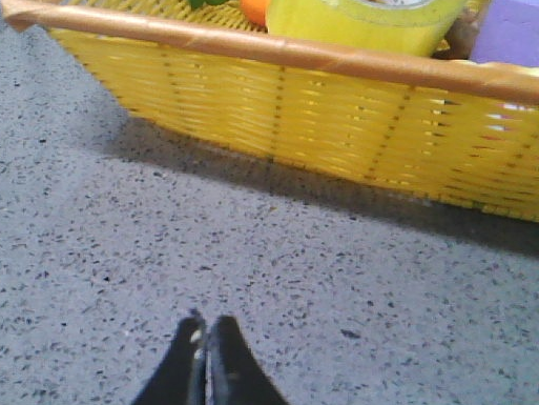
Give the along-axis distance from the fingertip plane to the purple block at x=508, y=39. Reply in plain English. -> Measured along the approach axis, the fingertips are short of the purple block at x=508, y=39 by 20.3 centimetres.
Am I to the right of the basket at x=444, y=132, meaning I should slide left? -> No.
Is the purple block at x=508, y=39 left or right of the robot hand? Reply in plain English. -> To center on the purple block at x=508, y=39, the arm must translate right.
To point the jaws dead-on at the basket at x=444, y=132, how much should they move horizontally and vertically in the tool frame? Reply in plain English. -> The alignment correction needed for the basket at x=444, y=132 in the end effector's frame is 8.6 centimetres right and 3.3 centimetres up.
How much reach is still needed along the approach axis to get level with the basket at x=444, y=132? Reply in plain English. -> In the pointing direction, the distance still to close between the jaws and the basket at x=444, y=132 is 8.5 centimetres.
